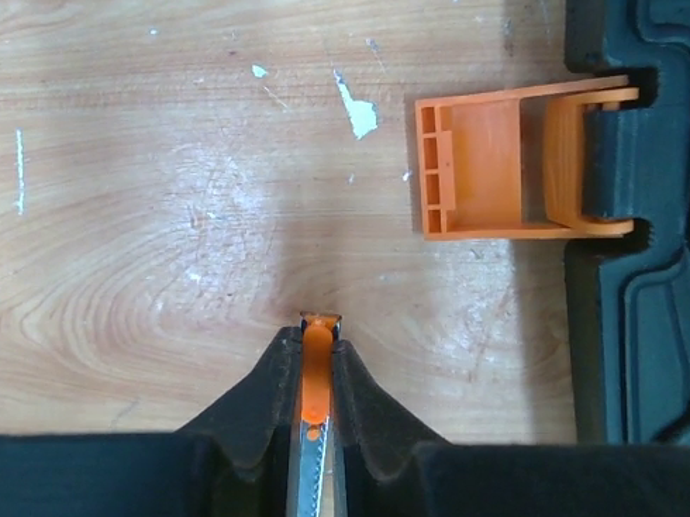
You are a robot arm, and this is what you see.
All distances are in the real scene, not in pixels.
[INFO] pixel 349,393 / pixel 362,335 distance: 6.0 cm
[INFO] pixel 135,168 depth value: 14.8 cm
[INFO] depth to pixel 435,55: 14.4 cm
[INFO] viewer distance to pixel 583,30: 12.1 cm
